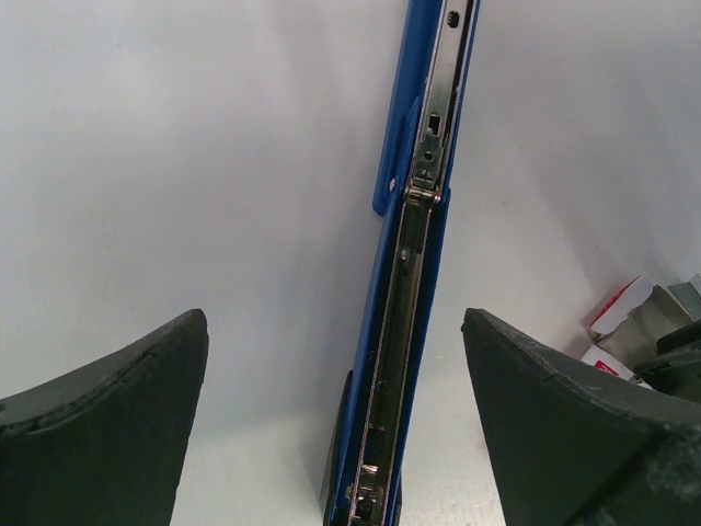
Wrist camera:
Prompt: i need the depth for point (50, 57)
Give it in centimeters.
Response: Roughly 21.0 centimeters

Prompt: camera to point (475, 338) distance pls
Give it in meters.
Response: Roughly 0.138 meters

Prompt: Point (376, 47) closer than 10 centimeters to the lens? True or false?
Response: False

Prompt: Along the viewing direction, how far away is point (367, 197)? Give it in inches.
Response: Roughly 8.7 inches

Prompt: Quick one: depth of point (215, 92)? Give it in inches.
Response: Roughly 8.7 inches

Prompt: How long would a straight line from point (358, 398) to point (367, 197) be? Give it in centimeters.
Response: Roughly 9.2 centimeters

